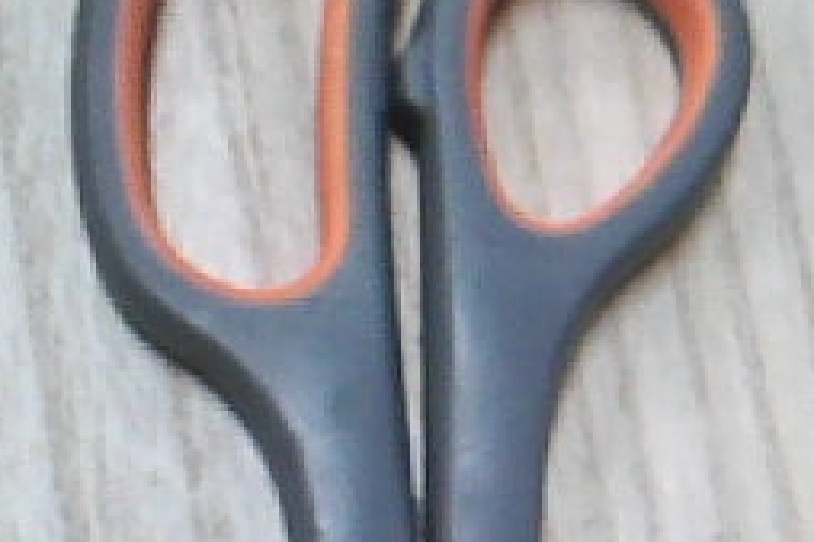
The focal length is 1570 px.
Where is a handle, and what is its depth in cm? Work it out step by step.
Pixel: (299, 354)
Edges: (85, 215), (387, 212)
Apparent size = sqrt((387 - 85)^2 + (215 - 212)^2) = 302 px
Actual size ≈ 3.3 cm
Depth = focal length * actual size / apparent size = 1570 * 3.3 / 302 = 17.2 cm
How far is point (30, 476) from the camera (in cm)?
16.5
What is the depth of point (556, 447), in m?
0.19
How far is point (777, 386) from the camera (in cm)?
19.9
